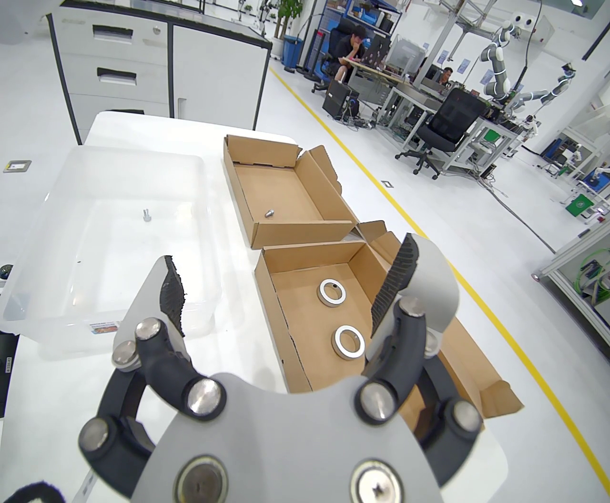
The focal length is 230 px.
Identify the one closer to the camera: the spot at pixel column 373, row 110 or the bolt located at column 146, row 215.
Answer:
Comparing the spot at pixel column 373, row 110 and the bolt located at column 146, row 215, the smaller distance from the camera belongs to the bolt located at column 146, row 215.
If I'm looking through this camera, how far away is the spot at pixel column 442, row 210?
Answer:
The camera is separated from the spot at pixel column 442, row 210 by 2.51 m.
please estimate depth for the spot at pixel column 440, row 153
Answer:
Looking through the camera, the spot at pixel column 440, row 153 is about 3.39 m away.
